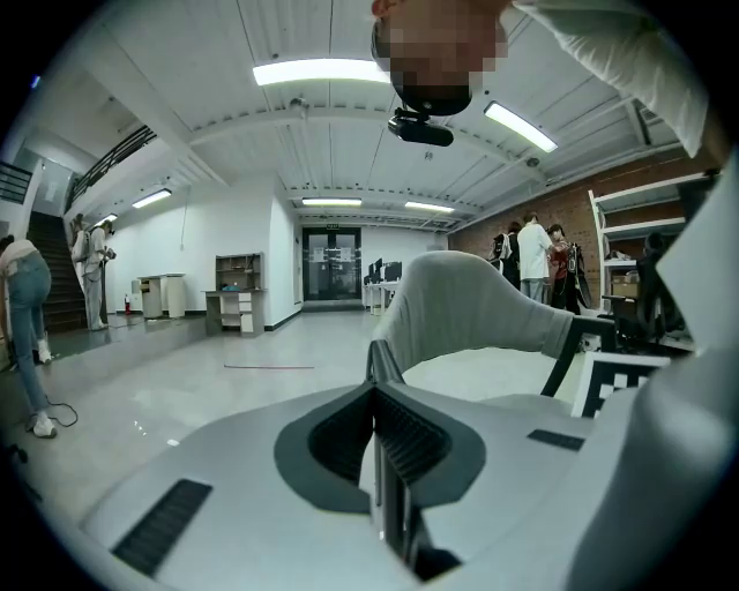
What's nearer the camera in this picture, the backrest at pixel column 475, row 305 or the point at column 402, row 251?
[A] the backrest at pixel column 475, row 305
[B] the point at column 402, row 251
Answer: [A] the backrest at pixel column 475, row 305
